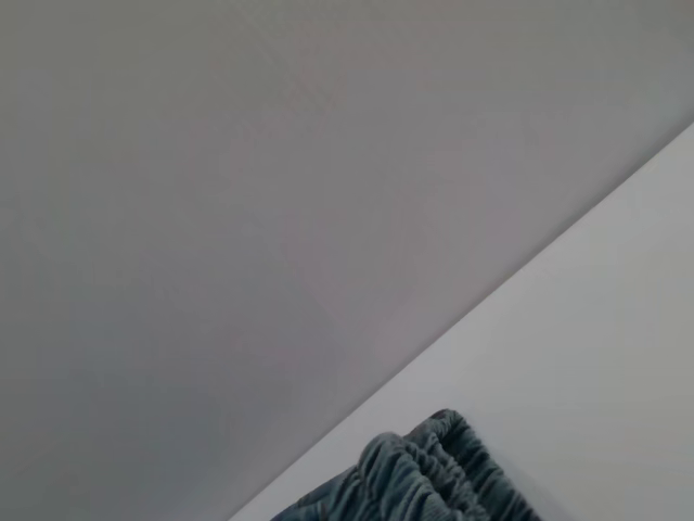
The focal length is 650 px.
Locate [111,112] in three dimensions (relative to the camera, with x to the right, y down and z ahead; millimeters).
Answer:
(-100, -61, 271)

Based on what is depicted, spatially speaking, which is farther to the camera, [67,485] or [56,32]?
[67,485]

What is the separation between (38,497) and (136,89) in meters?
0.23

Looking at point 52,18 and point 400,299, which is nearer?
point 52,18

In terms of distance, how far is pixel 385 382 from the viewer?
1.248 feet

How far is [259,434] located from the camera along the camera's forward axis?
374 mm

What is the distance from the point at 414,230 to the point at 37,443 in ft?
0.73

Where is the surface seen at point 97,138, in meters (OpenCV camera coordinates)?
(-0.107, -0.051, 0.275)

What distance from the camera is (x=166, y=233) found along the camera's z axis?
0.30 metres

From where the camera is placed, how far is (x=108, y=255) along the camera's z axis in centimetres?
30.2

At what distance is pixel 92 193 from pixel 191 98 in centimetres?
6.0

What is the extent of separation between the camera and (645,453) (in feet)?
0.76

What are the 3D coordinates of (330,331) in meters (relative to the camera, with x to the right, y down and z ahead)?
(-0.013, 0.038, 0.352)

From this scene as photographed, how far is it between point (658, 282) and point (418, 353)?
140 mm

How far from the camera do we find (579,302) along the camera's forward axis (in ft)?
1.00

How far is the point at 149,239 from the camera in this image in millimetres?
302

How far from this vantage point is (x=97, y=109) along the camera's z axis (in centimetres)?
27.0

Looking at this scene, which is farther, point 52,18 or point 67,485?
point 67,485

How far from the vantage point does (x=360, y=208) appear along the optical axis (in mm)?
321

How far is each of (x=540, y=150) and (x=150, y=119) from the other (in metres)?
0.19

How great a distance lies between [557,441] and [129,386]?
21.0cm
